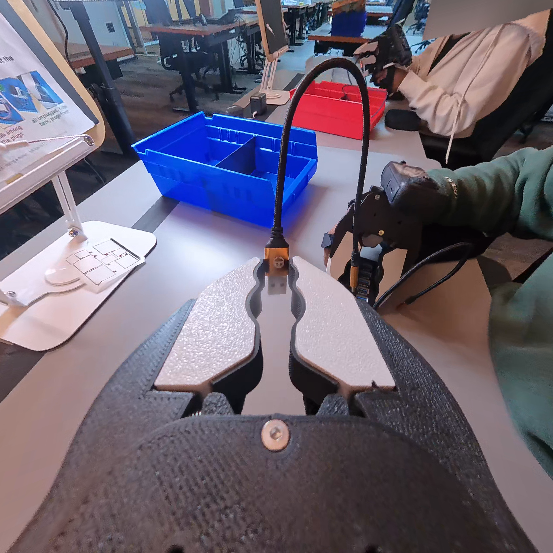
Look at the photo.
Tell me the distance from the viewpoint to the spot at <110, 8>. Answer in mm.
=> From where the picture was taken, the spot at <110, 8> is about 4190 mm away.
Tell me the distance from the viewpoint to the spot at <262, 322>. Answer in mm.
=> From where the picture was taken, the spot at <262, 322> is about 314 mm away.
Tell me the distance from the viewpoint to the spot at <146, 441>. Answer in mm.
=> From where the picture was taken, the spot at <146, 441> is about 49 mm away.
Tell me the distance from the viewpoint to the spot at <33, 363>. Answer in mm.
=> From where the picture was taken, the spot at <33, 363> is about 275 mm away.
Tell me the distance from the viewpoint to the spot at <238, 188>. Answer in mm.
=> From where the picture was taken, the spot at <238, 188> is about 385 mm away.
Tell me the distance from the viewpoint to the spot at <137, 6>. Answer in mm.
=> From where the picture was taken, the spot at <137, 6> is about 4406 mm away.
